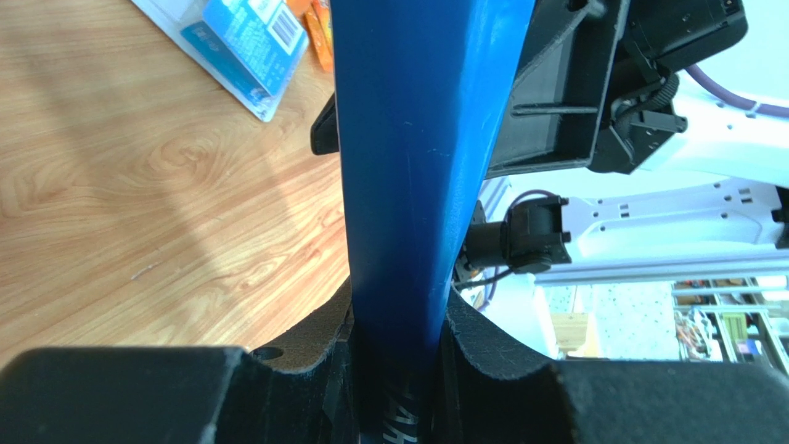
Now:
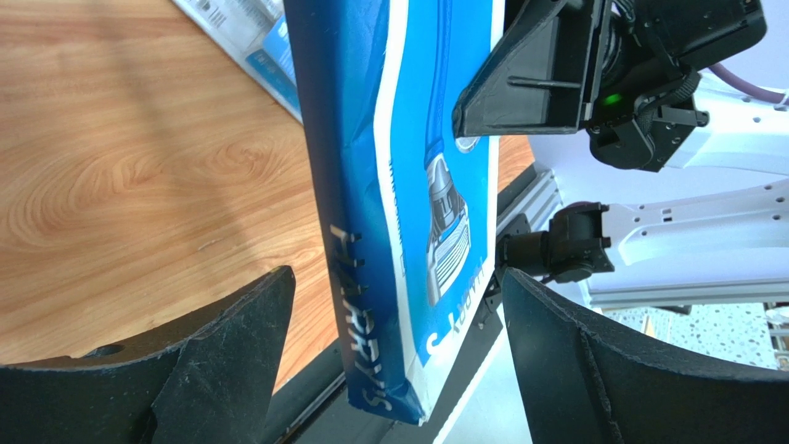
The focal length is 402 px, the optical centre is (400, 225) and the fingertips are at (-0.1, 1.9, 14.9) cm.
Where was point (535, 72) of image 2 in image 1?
[542, 95]
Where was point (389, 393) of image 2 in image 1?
out of view
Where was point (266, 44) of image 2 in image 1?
[208, 14]
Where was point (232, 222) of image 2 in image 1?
[172, 240]
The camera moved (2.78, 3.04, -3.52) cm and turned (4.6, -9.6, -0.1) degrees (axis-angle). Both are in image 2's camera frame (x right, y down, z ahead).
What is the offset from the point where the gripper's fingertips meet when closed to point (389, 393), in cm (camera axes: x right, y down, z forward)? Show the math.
In image 1: out of view, so can't triangulate
Depth ≈ 13.6 cm
Right of the camera = (x - centre x) × depth / focal length = (389 - 400) × 13.6 / 402 = -0.4 cm
Down from the camera = (y - centre y) × depth / focal length = (393 - 225) × 13.6 / 402 = 5.7 cm
Offset = (right, down, depth) - fingertips = (-0.4, 5.7, 13.6) - (-0.1, 1.9, 14.9) = (-0.3, 3.8, -1.3) cm
Between the fingers? maybe
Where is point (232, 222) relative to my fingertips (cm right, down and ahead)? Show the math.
In image 1: (172, 240)
Lens distortion: small
With the camera's turn undone = (172, 240) rotated by (-4.6, 9.6, 0.1) degrees = (253, 270)
Shift in y = 270 - 222 = 48 px
Pixels from centre = 270 - 225 = 45 px
Depth = (focal length × move down - pixels from centre × move ahead) / shift = (402 × 3.04 - 45 × (-3.52)) / 48 = (1222.08 - (-158.4)) / 48 = 1380.48 / 48 = 28.8 cm
Right of the camera = (x - centre x) × depth / focal length = (232 - 400) × 28.8 / 402 = -12.0 cm
Down from the camera = (y - centre y) × depth / focal length = (222 - 225) × 28.8 / 402 = -0.2 cm
Offset = (right, down, depth) - fingertips = (-12.0, -0.2, 28.8) - (-0.1, 1.9, 14.9) = (-11.9, -2.1, 13.9) cm
Between the fingers? no
